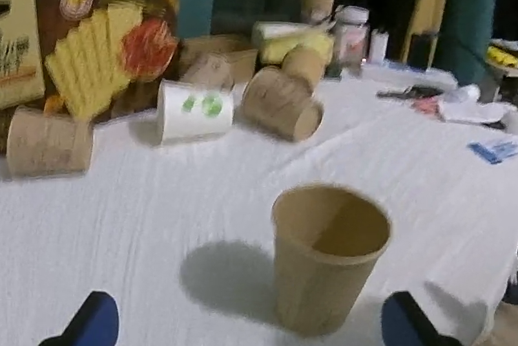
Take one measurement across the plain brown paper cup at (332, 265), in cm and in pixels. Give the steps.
Real size ~ 9.7 cm
Opposite edges: (330, 185), (335, 329)
Size in pixels = sqrt((335 - 330)**2 + (329 - 185)**2) = 144 px
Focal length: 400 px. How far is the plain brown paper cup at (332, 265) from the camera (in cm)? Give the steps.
Depth = focal length * real size / size in pixels = 400 * 9.7 / 144 = 26.9 cm
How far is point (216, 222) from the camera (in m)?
0.355
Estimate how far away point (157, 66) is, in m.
0.524
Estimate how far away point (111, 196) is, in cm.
37.7
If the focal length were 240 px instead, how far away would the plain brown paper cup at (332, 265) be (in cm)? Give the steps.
Depth = focal length * real size / size in pixels = 240 * 9.7 / 144 = 16.2 cm
